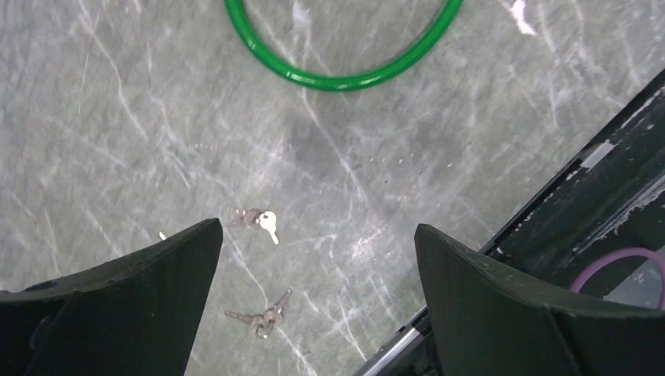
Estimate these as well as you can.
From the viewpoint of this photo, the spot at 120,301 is 0.079 meters away.
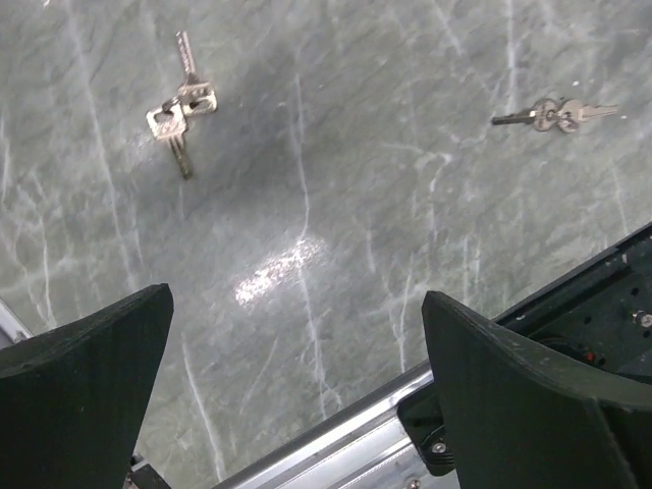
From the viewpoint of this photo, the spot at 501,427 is 0.088 meters away.
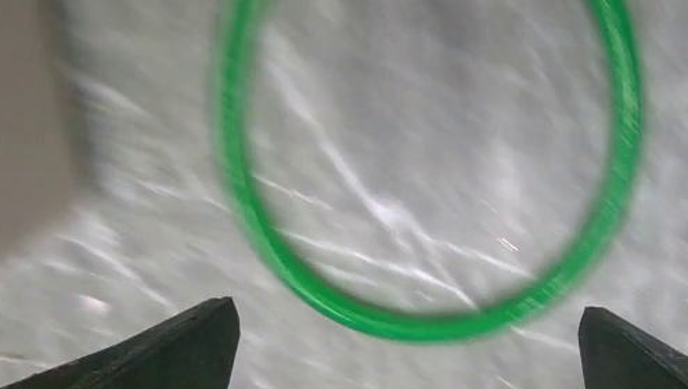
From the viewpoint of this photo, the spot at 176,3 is 0.281 meters away.
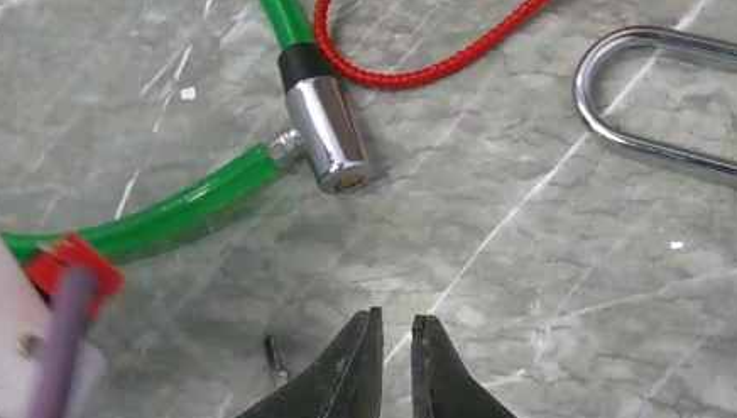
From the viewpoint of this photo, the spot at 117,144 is 0.319 meters away.
